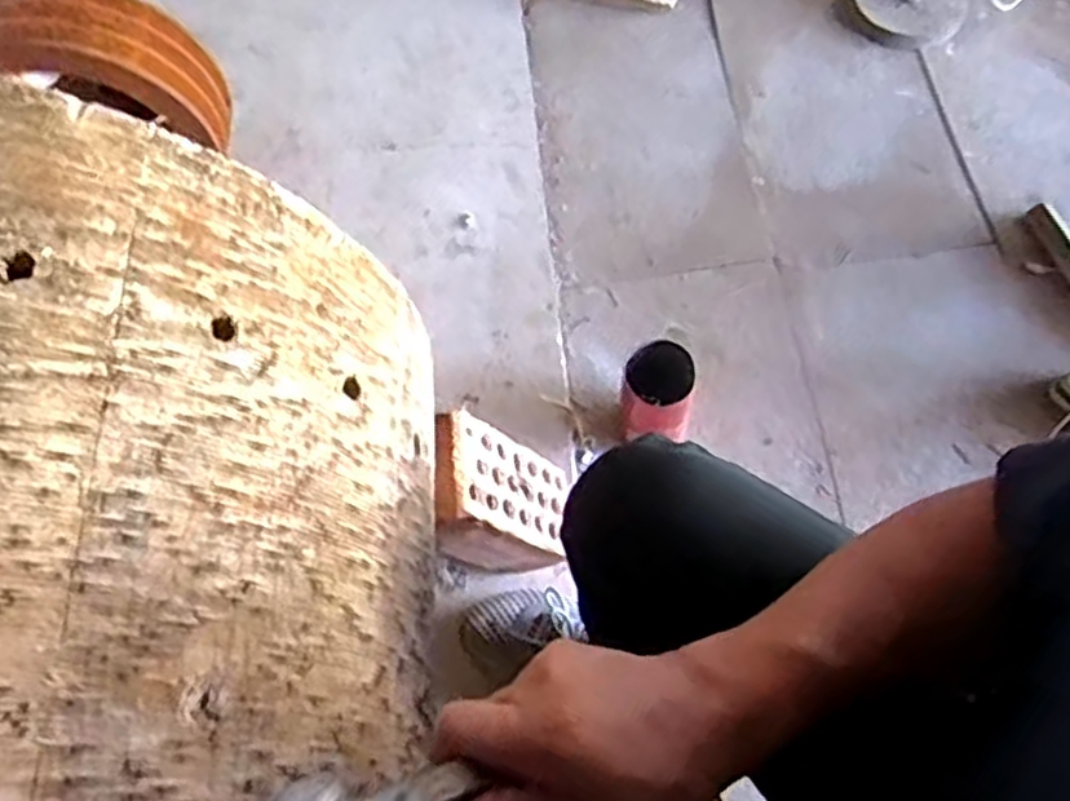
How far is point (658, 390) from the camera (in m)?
0.957
